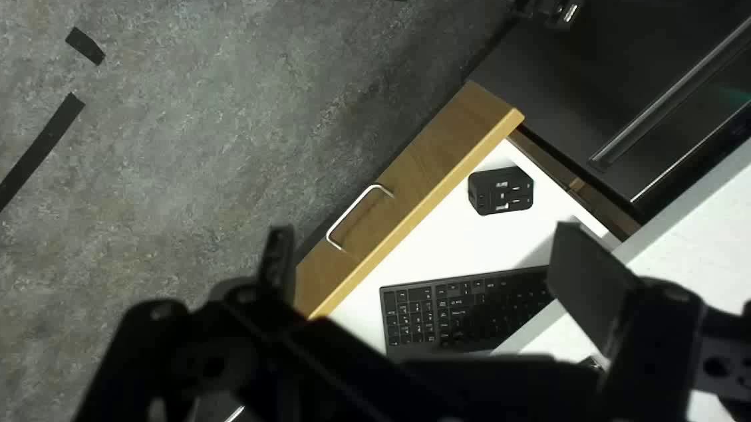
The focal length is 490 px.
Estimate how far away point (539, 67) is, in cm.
97.1
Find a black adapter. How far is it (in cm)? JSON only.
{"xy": [501, 190], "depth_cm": 65.2}
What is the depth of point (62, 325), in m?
1.644
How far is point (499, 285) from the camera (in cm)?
73.9
